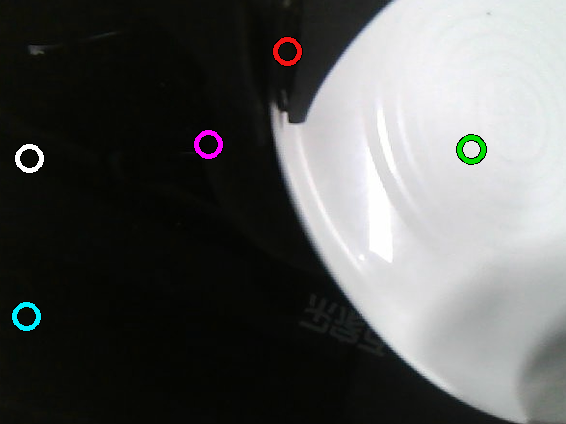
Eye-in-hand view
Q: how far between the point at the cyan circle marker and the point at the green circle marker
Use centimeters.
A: 17
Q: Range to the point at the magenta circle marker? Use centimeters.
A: 19
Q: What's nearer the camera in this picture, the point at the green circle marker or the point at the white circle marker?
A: point at the green circle marker
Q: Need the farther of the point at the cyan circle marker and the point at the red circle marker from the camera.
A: point at the cyan circle marker
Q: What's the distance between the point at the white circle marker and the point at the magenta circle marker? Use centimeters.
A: 7
